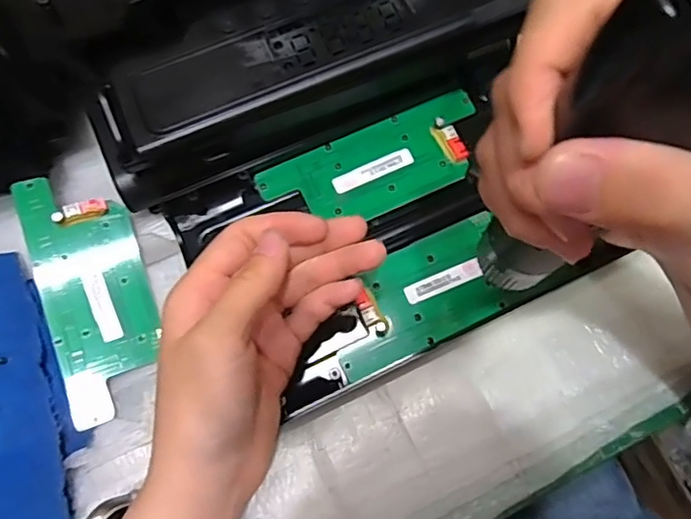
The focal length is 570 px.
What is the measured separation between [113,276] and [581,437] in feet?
0.871

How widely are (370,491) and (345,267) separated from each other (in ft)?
0.377

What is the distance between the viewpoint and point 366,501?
285 mm

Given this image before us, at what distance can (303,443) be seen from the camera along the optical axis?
0.959ft

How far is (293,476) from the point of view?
0.288m

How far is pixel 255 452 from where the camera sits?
0.244 m

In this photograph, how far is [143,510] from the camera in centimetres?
22.3

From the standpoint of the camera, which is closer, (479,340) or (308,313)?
(308,313)

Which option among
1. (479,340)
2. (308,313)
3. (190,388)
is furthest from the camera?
(479,340)

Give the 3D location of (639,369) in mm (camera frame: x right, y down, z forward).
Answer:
(158, 59, 304)

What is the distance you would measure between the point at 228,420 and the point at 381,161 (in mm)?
180

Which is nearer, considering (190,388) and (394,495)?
(190,388)

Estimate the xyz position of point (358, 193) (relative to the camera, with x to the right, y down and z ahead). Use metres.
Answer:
(0.007, -0.038, 0.329)

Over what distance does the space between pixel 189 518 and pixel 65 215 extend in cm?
18.0

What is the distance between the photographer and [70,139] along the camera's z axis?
35.4cm

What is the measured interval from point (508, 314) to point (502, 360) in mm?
25

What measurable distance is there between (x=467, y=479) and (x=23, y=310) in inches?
10.02

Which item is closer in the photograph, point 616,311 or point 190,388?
point 190,388

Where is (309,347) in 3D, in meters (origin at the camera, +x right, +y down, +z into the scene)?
(-0.021, 0.051, 0.333)

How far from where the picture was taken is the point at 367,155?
0.336 m

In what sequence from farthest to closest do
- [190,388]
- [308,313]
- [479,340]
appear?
[479,340]
[308,313]
[190,388]

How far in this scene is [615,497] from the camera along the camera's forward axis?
437 mm

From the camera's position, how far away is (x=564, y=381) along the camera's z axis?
0.301m
